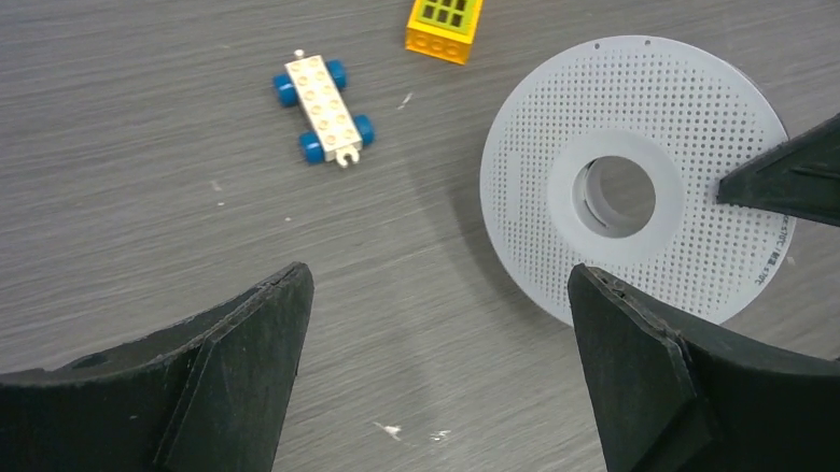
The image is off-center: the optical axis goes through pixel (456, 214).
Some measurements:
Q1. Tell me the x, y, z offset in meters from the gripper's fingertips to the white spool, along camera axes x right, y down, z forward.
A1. (0.109, -0.087, 0.123)

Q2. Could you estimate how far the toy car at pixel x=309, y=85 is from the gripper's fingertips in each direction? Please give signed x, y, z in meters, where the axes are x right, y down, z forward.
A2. (-0.126, -0.132, 0.257)

